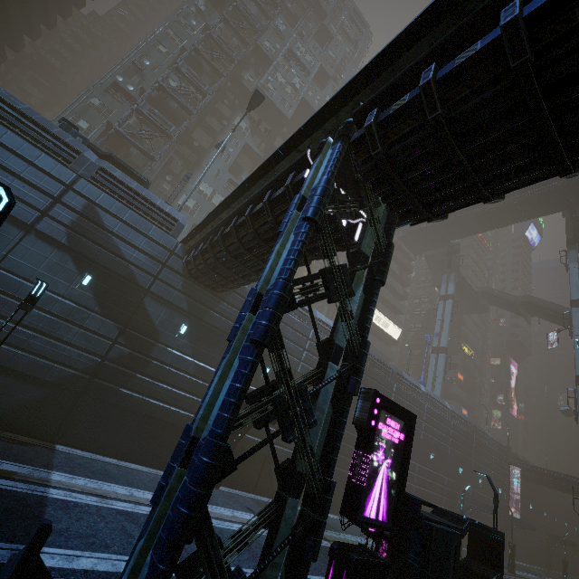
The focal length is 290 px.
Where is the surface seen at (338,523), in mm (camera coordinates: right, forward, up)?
(3457, 20297, -16396)

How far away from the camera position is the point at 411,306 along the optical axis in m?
63.8

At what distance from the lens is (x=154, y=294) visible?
55.6 ft

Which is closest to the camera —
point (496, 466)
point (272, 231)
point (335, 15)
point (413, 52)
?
point (413, 52)

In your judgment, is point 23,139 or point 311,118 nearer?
point 311,118

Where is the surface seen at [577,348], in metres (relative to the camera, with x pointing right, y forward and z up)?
(30.59, 30.73, -6.29)

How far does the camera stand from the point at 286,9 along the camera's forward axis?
50031 mm

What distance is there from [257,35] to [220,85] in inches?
427

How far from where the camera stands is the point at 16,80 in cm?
5228

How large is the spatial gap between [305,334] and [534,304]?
45.2m

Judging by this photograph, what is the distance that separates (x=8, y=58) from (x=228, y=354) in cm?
7906

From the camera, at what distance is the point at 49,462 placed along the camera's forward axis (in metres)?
11.3

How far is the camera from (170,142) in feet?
100

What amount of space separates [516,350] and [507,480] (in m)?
49.2

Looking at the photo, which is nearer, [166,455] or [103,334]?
[103,334]

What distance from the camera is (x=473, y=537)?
1110cm

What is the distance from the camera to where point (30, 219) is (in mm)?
14055

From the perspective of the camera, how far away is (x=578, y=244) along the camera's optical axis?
3628 centimetres

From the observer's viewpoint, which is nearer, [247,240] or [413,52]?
[413,52]

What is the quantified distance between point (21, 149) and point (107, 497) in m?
16.3

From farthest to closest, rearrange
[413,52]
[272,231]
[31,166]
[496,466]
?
[496,466]
[31,166]
[272,231]
[413,52]

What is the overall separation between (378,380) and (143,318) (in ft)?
69.9

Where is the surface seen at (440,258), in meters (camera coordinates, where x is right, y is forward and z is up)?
(27.87, 53.56, 5.77)
